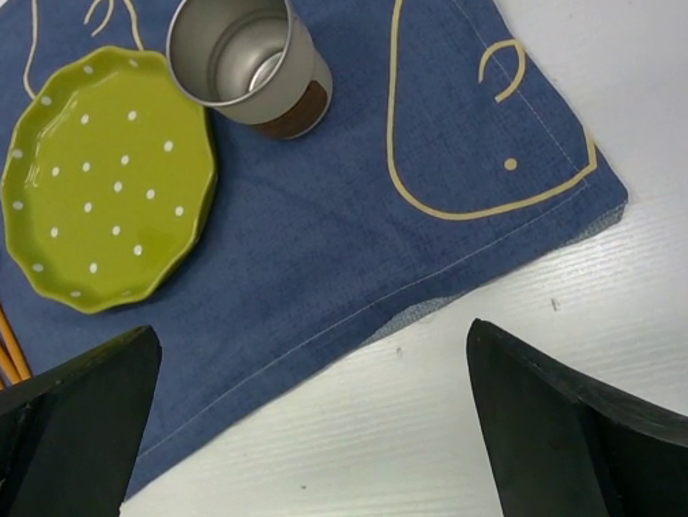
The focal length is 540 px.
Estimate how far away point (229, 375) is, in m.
0.352
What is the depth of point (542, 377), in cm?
9.8
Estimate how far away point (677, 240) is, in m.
0.275
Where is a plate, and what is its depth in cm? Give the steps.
Position in the image: (111, 180)
Edge pixels: (76, 309), (141, 49)
Apparent span = √((141 - 76)² + (309 - 49)²) = 268 px
True span ≈ 19.4 cm
Distance from the camera = focal length · true span / apparent span = 540 · 19.4 / 268 = 39.1 cm
